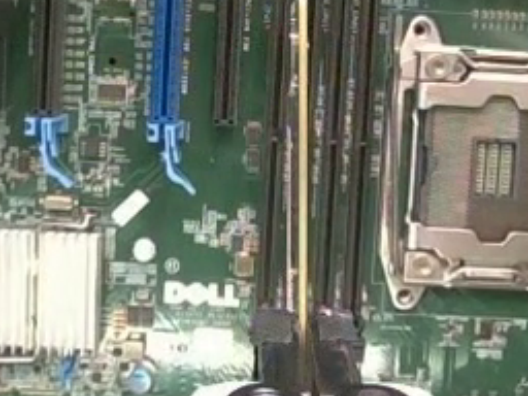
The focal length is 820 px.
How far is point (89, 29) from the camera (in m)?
0.28
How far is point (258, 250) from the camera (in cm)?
28.6
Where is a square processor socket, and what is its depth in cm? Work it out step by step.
Location: (493, 141)
Opposite edges: (484, 286), (499, 49)
Apparent span = √((499 - 484)² + (286 - 49)²) = 237 px
Actual span ≈ 8.3 cm
Depth = focal length · actual span / apparent span = 820 · 8.3 / 237 = 28.7 cm
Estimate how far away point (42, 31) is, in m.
0.28
